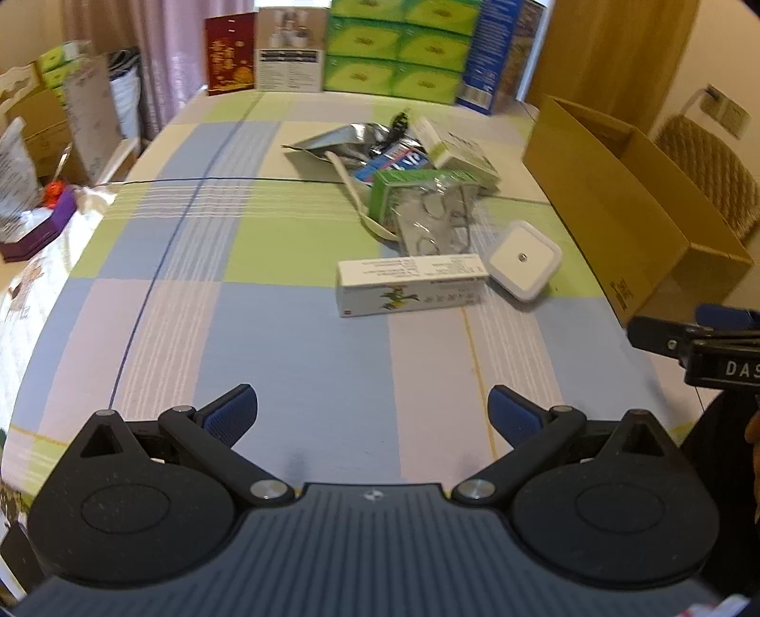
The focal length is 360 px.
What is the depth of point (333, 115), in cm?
54.0
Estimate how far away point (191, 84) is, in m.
1.24
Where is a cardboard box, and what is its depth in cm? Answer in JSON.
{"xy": [660, 251], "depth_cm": 26.1}
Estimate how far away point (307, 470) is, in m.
0.22
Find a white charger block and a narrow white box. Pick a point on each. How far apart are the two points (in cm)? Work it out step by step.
White charger block: pixel (523, 262), depth ≈ 31.4 cm
Narrow white box: pixel (431, 281), depth ≈ 28.5 cm
Difference in the image plane ≈ 9.8 cm
Depth difference = 31.4 - 28.5 = 2.9 cm
Total distance = √(difference in the image plane² + depth difference²) = √(9.8² + 2.9²) = 10.2 cm
